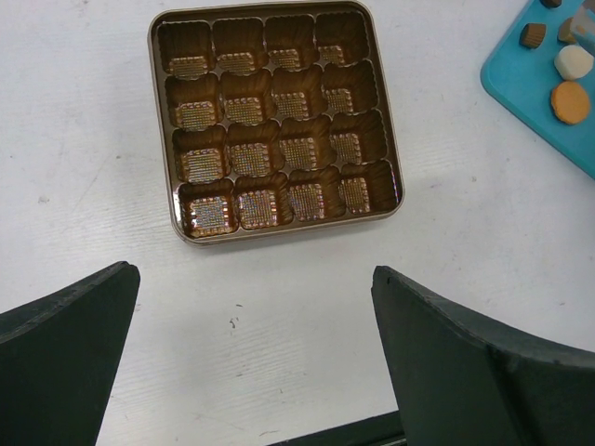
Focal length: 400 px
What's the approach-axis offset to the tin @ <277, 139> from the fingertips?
19.7 centimetres
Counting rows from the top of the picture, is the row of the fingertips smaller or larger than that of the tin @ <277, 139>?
larger
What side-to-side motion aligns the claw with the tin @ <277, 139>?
1.2 centimetres right
